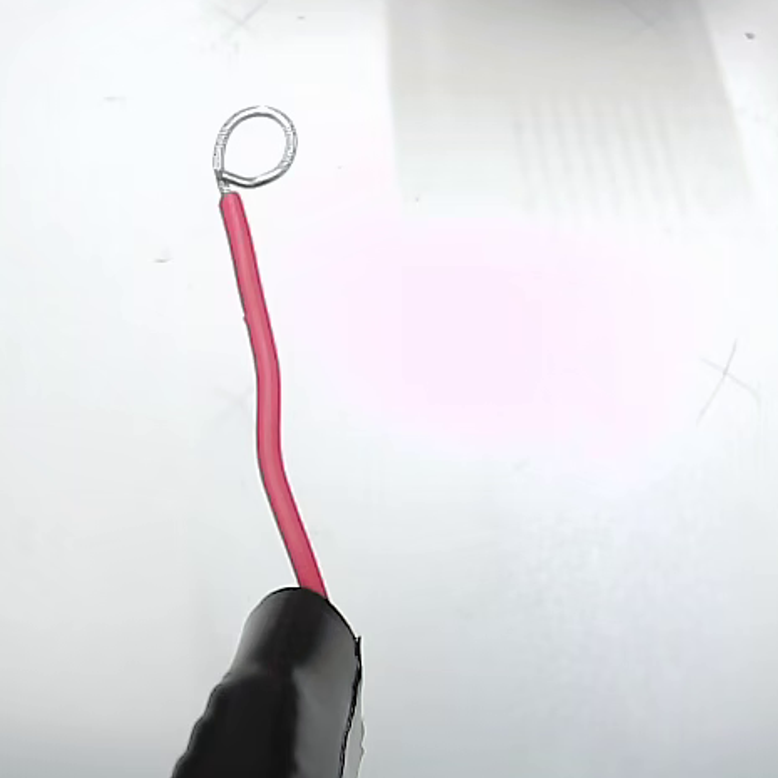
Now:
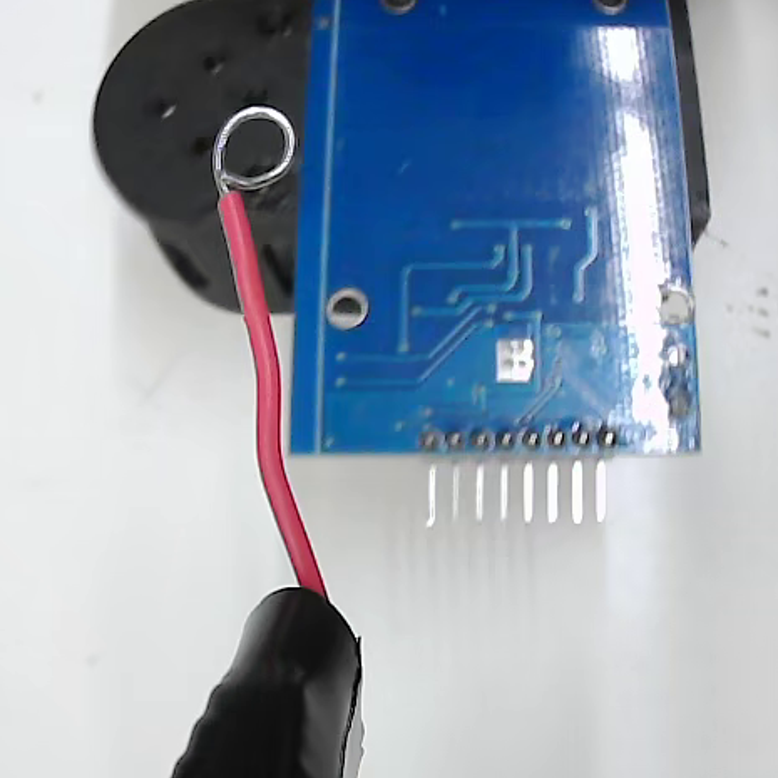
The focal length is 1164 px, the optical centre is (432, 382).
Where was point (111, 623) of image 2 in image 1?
[190, 216]
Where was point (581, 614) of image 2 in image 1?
[726, 190]
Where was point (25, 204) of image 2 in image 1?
out of view
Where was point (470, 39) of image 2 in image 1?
out of view
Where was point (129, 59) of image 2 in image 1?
out of view
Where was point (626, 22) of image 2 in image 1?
out of view
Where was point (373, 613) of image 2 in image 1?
[502, 186]
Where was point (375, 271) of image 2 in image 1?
out of view
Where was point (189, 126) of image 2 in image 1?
out of view
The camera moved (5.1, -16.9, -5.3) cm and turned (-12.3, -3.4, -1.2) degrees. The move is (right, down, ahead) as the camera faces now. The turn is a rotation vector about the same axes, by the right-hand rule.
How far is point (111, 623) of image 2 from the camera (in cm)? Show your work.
Match in image 1: (190, 216)
Lens distortion: too large to triangulate
Estimated depth ≈ 31.5 cm
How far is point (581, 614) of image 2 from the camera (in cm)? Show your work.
Match in image 1: (726, 190)
Lens distortion: too large to triangulate
Estimated depth ≈ 31.1 cm
